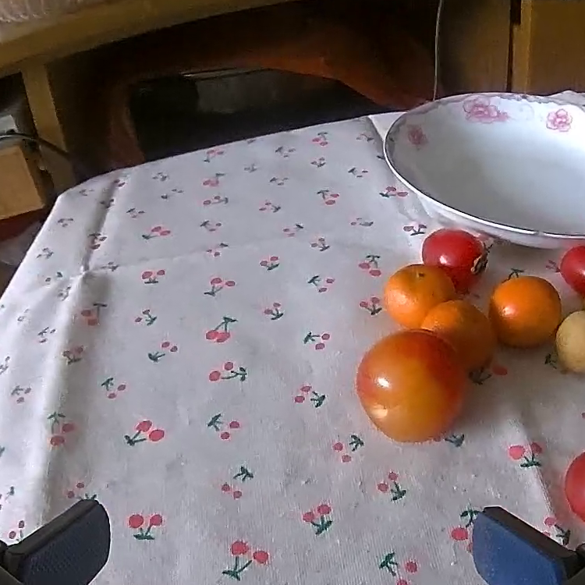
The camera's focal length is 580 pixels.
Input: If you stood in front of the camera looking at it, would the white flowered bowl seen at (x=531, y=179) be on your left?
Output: yes
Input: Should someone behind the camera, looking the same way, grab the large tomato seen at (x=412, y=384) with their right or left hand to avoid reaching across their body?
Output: right
